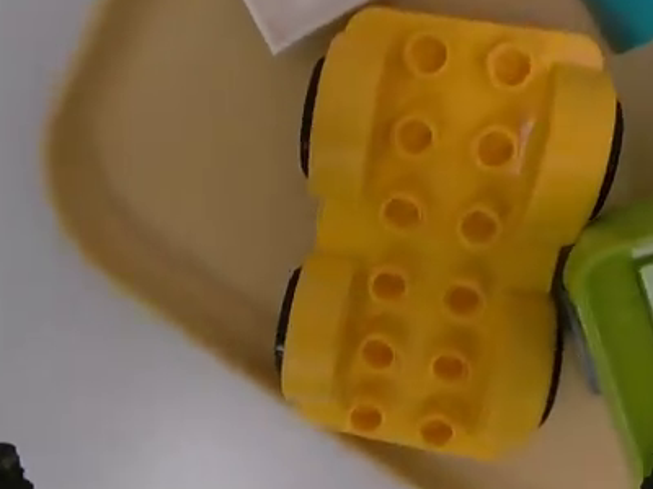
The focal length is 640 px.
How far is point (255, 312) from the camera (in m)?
0.170
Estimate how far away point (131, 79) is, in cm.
15.9
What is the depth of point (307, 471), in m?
0.183
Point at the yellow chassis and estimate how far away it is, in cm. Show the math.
Position in the image: (439, 238)
Edge pixels: (419, 449), (478, 21)
Apparent span = √((478 - 419)² + (449 - 21)²) = 432 px
True span ≈ 9.3 cm
Distance from the camera = focal length × true span / apparent span = 640 × 9.3 / 432 = 13.8 cm
